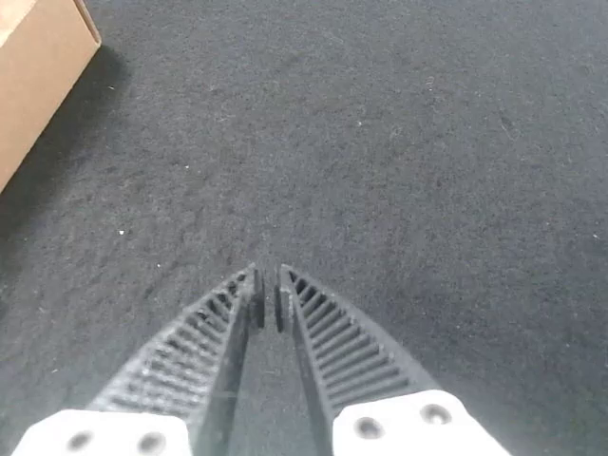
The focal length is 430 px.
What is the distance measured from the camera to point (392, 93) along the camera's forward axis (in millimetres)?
231

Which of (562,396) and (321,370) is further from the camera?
(562,396)

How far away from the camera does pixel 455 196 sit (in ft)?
0.667

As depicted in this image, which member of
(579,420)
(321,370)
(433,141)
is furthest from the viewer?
(433,141)

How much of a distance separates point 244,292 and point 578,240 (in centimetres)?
15.6

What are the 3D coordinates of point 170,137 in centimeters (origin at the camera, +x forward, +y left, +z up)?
(22.6, 6.7, 4.5)

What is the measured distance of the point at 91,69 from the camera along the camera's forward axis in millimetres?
249

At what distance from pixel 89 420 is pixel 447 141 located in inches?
7.69

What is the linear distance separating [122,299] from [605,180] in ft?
0.751

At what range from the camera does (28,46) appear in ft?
0.674

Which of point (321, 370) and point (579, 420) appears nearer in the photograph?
point (321, 370)

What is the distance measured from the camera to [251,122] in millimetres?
228

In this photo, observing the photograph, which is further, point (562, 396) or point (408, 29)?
point (408, 29)

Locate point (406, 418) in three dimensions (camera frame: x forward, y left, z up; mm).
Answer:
(77, -19, -35)

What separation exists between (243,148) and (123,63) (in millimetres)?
96

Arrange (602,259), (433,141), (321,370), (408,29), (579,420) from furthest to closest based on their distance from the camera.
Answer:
(408,29), (433,141), (602,259), (579,420), (321,370)

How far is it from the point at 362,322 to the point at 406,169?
0.122 m

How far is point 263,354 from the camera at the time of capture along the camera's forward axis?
0.177 metres

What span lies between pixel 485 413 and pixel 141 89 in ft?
0.753

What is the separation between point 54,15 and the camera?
218mm

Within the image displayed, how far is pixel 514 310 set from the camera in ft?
0.589

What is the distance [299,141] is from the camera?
0.221m

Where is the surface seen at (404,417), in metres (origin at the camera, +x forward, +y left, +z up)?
(0.077, -0.019, -0.035)
